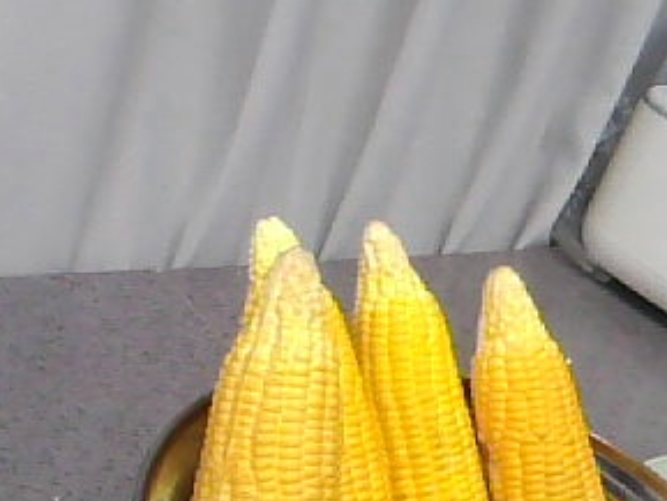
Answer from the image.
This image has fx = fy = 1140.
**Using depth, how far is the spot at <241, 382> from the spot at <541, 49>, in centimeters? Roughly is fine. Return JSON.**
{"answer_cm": 59}

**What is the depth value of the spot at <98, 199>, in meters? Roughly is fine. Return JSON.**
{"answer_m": 0.75}

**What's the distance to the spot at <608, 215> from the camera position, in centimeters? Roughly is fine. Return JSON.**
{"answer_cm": 97}

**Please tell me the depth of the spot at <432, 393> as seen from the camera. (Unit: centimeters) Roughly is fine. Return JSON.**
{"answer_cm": 44}

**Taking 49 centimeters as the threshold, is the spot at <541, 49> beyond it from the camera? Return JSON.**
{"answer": true}

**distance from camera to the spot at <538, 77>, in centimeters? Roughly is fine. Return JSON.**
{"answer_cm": 91}

